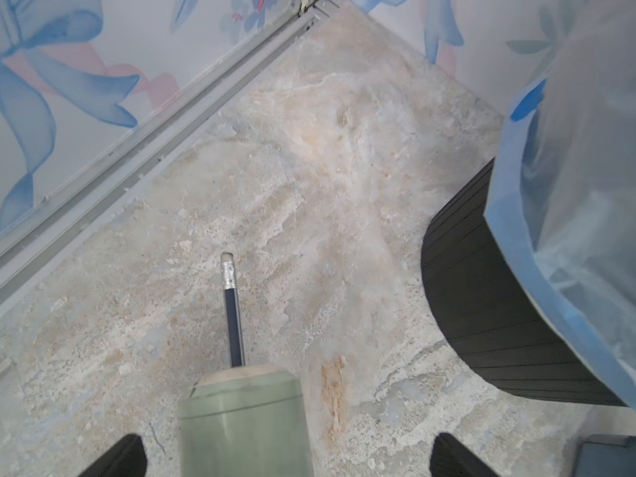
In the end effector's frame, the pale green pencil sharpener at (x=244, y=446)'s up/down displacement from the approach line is 0.6 inches down.
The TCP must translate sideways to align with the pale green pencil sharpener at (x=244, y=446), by 0.7 inches to the left.
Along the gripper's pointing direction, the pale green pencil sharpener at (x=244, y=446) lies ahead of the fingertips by 0.4 inches.
